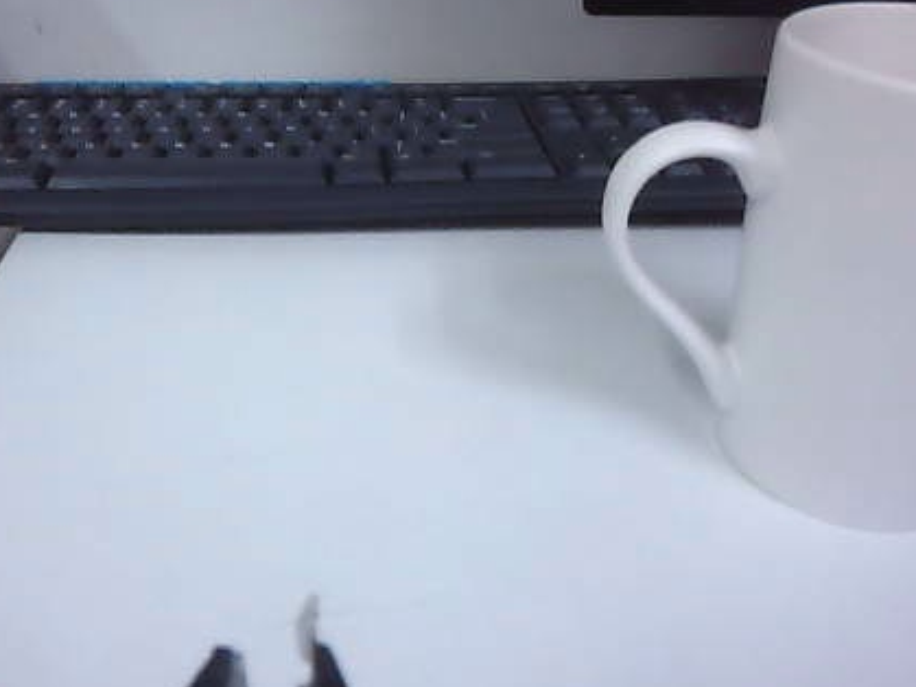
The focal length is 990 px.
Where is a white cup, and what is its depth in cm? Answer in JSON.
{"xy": [893, 329], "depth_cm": 24.0}
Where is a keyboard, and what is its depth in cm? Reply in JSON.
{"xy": [204, 158], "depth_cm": 42.1}
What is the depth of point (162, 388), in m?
0.32
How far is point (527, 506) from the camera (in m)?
0.28
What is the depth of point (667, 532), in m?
0.27
